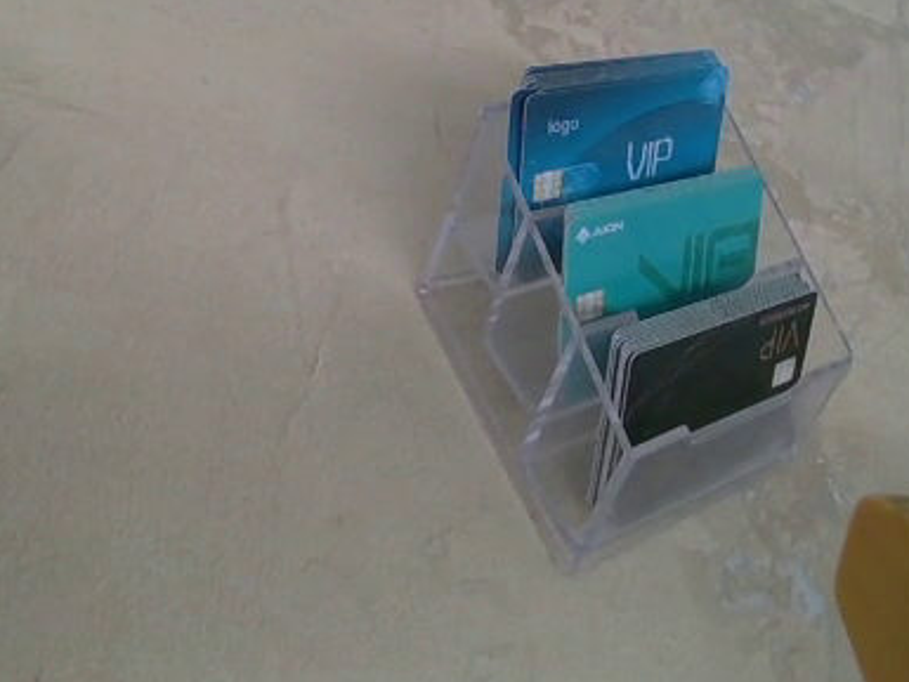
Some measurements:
Does the blue card at (650,251) have to shift right or left so it's in the horizontal middle of the photo?
=> left
In image terms, is the needed movement of the card holder at (530,371) to the left or to the right to align it with the gripper?
=> left
Which is it in the photo: is the card holder at (530,371) up or down from the blue card at (650,251)?
=> down
